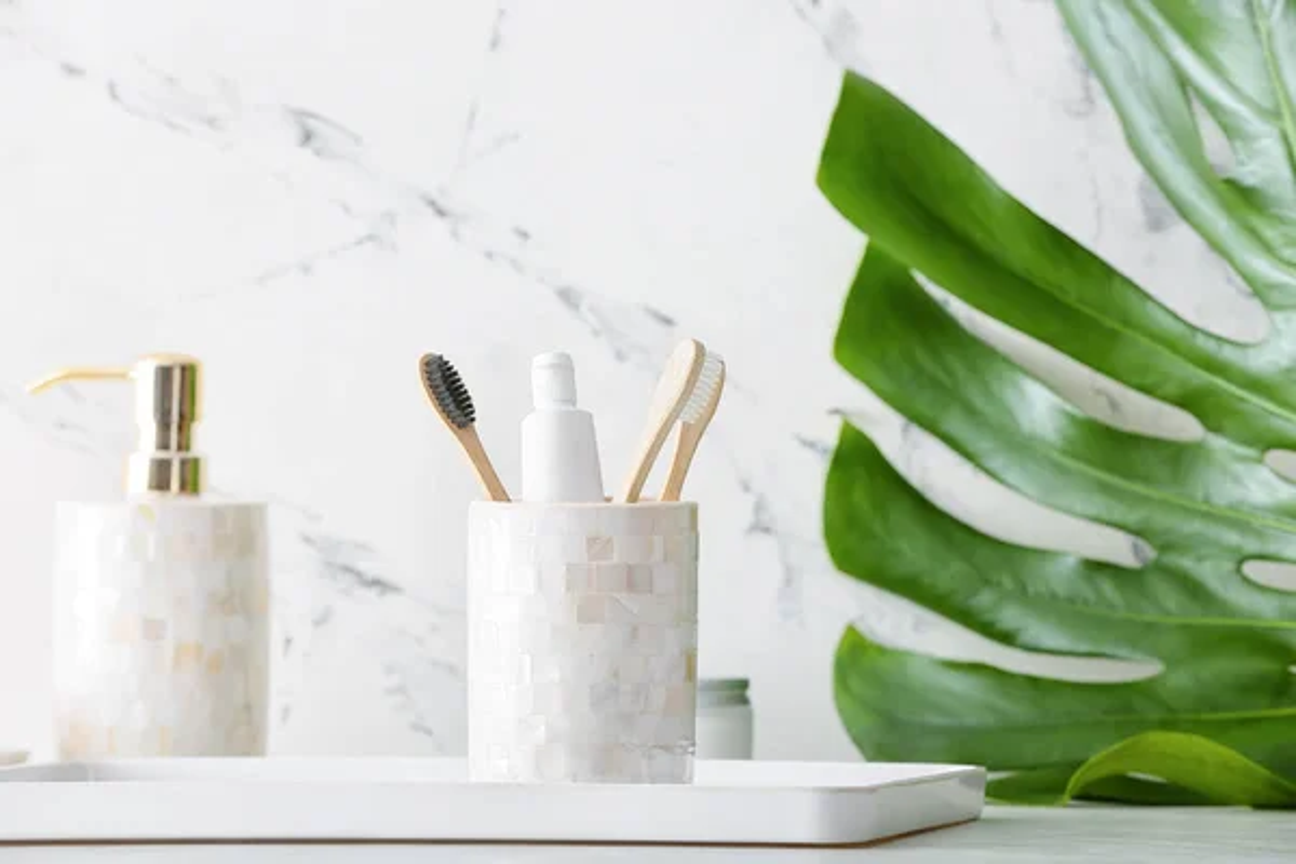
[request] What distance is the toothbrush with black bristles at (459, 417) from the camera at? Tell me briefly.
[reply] Close to 1.07 metres.
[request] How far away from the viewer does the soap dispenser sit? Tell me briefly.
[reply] Looks like 1.19 metres.
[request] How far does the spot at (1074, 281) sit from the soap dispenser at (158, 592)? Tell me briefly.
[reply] I'd say 0.43 metres.
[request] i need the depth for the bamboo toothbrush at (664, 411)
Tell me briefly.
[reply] Depth: 1.06 metres.
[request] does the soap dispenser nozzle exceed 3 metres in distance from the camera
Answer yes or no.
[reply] No.
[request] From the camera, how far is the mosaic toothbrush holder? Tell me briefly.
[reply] It's roughly 1.04 metres from the lens.
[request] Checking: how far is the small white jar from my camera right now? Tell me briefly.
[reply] Depth: 1.22 metres.
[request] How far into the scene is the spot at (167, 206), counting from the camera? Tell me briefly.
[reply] 1.39 metres from the camera.
